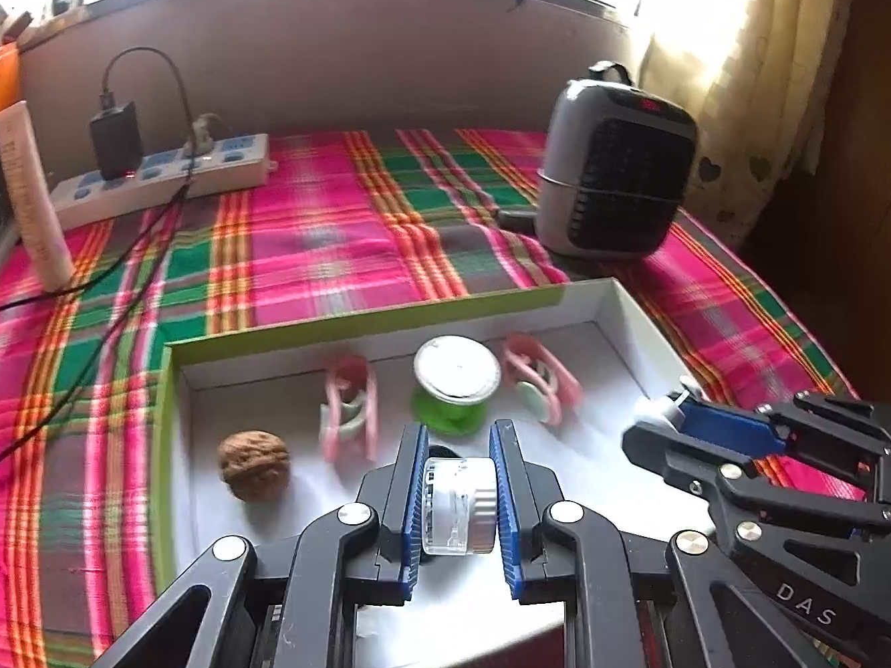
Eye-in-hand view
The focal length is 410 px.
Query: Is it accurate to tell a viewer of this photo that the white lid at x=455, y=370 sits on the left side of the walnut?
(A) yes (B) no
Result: B
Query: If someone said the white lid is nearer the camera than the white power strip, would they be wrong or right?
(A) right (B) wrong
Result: A
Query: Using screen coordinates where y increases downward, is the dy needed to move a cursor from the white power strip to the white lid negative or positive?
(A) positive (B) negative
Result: A
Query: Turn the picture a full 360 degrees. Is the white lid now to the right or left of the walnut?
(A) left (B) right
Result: B
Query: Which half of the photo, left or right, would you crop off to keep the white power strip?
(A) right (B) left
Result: A
